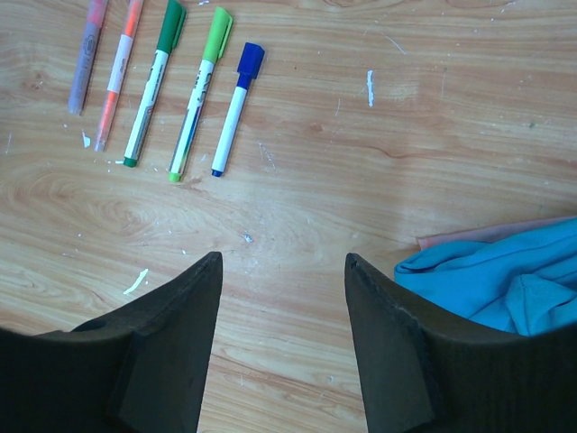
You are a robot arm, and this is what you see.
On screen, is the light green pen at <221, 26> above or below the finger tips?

In the picture, the light green pen at <221, 26> is above the finger tips.

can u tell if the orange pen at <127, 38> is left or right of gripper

My answer: left.

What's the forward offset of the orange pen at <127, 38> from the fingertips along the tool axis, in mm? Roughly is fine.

224 mm along the approach axis.

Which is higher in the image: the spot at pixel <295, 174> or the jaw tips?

The spot at pixel <295, 174> is higher in the image.

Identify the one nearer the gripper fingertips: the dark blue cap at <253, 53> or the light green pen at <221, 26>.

My pick is the dark blue cap.

